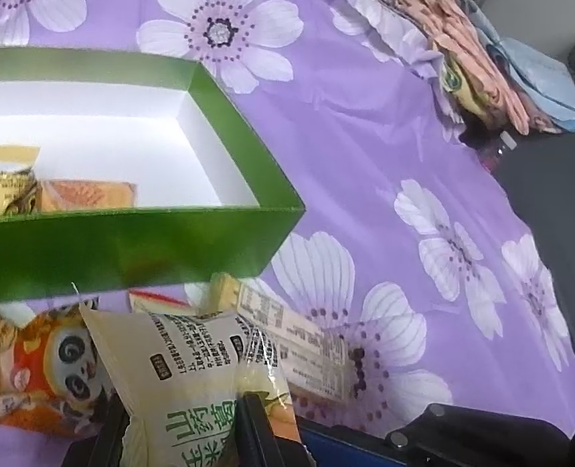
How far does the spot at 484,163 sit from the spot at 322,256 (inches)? Best guess: 24.8 in.
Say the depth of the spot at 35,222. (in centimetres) Estimated at 16.0 cm.
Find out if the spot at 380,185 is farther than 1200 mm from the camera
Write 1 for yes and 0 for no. 0
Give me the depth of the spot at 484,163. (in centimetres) Around 81.1 cm.
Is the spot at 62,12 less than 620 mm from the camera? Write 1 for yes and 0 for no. 1
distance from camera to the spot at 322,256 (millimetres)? Roughly 356 mm.
